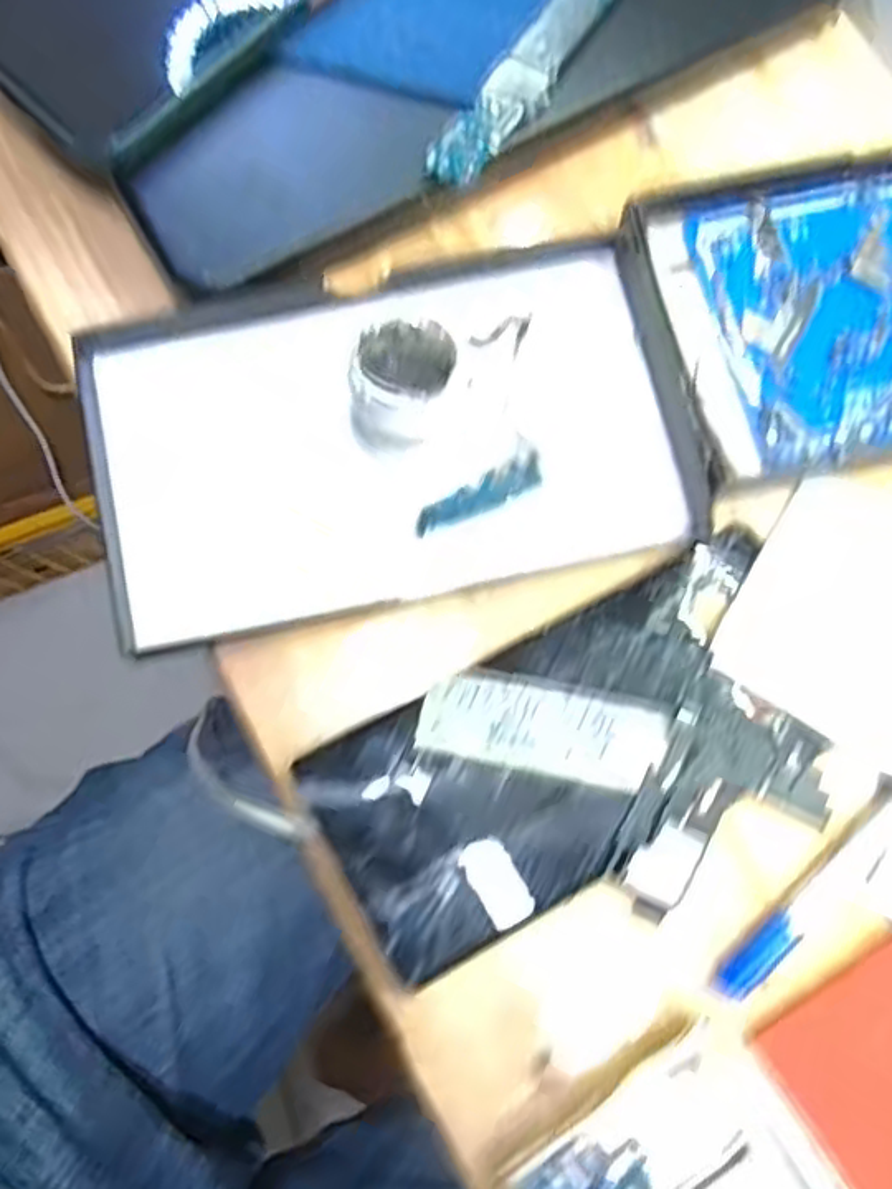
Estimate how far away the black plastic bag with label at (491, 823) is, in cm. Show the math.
Edges: (334, 855), (706, 656)
True size: about 12.0 cm
Apparent size = sqrt((706 - 334)^2 + (855 - 656)^2) = 422 px
Focal length: about 930 px
Depth = focal length * true size / apparent size = 930 * 12.0 / 422 = 26.4 cm
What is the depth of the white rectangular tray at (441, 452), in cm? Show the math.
Edges: (96, 496), (683, 380)
True size: about 18.3 cm
Apparent size = sqrt((683 - 96)^2 + (496 - 380)^2) = 598 px
Depth = focal length * true size / apparent size = 930 * 18.3 / 598 = 28.5 cm
